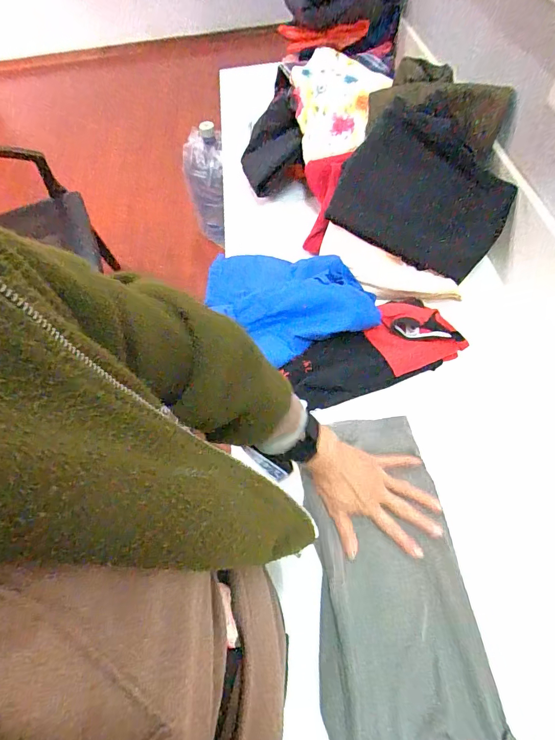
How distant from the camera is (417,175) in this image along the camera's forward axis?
0.632 metres

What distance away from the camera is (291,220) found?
155.6 centimetres

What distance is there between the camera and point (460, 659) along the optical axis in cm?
40.4

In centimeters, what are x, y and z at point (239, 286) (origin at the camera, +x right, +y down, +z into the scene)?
(-6.1, -13.4, 64.5)

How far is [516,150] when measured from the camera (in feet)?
2.039

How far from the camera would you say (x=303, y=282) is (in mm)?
620

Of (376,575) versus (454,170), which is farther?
(454,170)

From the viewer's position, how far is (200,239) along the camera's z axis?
174.7cm

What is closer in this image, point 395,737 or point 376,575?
point 395,737

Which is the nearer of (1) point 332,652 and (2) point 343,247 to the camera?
(1) point 332,652

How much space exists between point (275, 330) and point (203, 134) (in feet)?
3.652

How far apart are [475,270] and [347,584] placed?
20.51 inches

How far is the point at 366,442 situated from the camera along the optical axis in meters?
0.539

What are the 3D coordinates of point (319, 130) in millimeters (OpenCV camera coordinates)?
(73, -419, 699)

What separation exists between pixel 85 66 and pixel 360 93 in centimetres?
202.8

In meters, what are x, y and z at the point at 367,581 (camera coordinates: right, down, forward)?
(0.102, 0.239, 0.453)

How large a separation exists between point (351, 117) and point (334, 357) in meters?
0.423

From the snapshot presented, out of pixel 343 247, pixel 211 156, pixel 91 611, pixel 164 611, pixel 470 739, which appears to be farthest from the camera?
pixel 211 156

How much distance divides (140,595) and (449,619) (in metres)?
0.395

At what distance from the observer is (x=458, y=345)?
22.76 inches

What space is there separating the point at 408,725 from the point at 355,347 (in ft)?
1.427

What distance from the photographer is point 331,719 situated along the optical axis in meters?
0.393

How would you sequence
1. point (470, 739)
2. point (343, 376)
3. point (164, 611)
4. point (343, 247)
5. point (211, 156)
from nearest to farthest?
point (164, 611) < point (470, 739) < point (343, 376) < point (343, 247) < point (211, 156)
